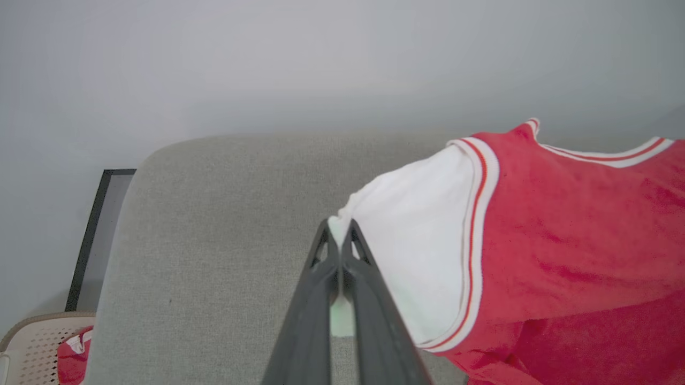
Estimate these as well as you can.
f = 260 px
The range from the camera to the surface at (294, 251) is 0.289 m.
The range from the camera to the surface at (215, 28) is 0.331 m.
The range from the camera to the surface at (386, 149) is 0.342 m.
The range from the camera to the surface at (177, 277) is 0.282 m.
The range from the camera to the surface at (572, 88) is 0.395 m.
